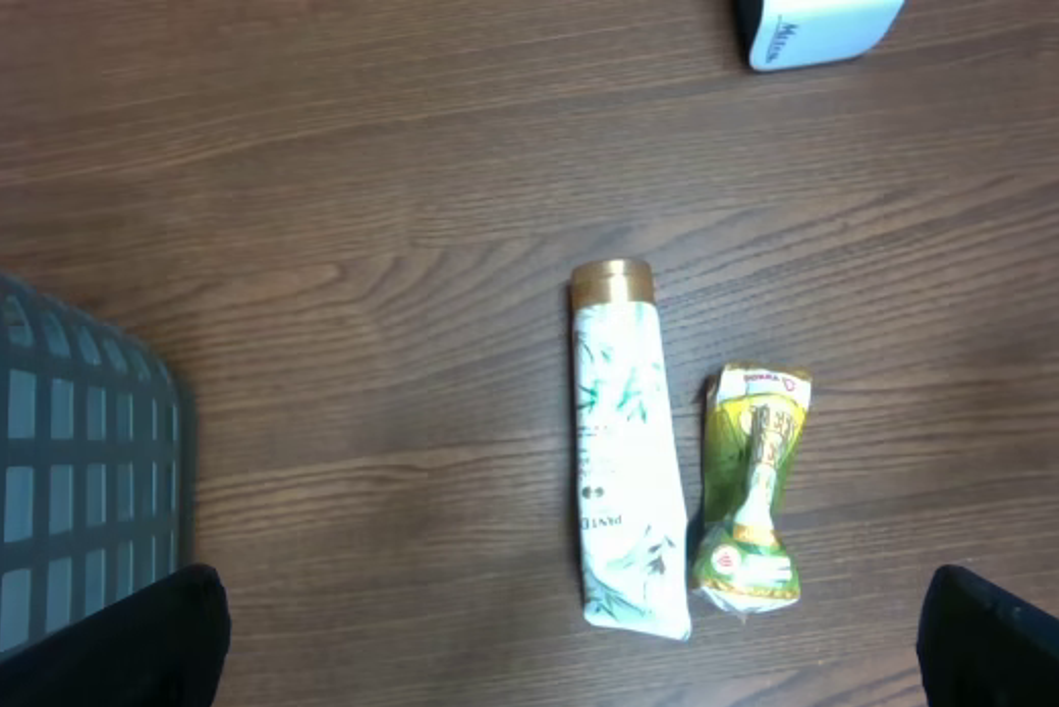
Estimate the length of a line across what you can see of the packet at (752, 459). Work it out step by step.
Physical span ≈ 13.3 cm
Edge pixels: (744, 614), (757, 366)
Span in the image = sqrt((757 - 744)^2 + (614 - 366)^2) = 248 px
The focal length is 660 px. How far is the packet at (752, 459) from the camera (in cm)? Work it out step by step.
Depth = focal length * physical span / span in the image = 660 * 13.3 / 248 = 35.4 cm
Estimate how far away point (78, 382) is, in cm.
26.9
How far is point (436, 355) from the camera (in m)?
0.405
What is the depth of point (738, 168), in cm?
42.5
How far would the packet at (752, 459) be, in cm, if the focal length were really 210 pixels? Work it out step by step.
Depth = focal length * physical span / span in the image = 210 * 13.3 / 248 = 11.3 cm
